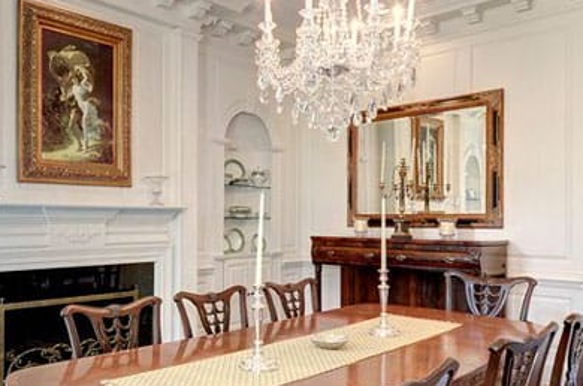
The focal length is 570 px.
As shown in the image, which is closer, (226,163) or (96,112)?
(96,112)

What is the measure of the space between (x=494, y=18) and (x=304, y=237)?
2.58m

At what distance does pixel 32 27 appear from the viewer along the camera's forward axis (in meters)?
3.48

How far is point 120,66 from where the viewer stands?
402cm

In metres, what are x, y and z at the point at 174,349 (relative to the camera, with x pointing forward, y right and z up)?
(2.30, -0.50, -0.65)

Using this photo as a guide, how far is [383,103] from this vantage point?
9.25 feet

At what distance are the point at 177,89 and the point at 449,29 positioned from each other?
2.37 m

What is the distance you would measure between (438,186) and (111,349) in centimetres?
337

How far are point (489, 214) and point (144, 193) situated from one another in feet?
9.00

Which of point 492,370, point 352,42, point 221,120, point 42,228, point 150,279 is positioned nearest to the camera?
point 492,370

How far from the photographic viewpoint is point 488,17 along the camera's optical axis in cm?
491

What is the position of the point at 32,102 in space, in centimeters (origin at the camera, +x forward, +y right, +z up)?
(346, -169, 59)

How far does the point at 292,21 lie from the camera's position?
17.0ft

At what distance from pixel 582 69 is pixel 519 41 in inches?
20.0

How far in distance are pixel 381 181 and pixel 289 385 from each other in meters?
3.70

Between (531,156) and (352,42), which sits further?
(531,156)

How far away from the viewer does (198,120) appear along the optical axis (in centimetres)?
473

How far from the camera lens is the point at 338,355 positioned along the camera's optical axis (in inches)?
90.9

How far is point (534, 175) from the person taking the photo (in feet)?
15.4

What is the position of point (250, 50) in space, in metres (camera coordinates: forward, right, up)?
(5.42, -0.43, 1.36)

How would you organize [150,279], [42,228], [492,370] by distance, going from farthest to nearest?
[150,279]
[42,228]
[492,370]

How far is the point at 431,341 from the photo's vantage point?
264 cm

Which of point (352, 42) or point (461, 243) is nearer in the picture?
point (352, 42)
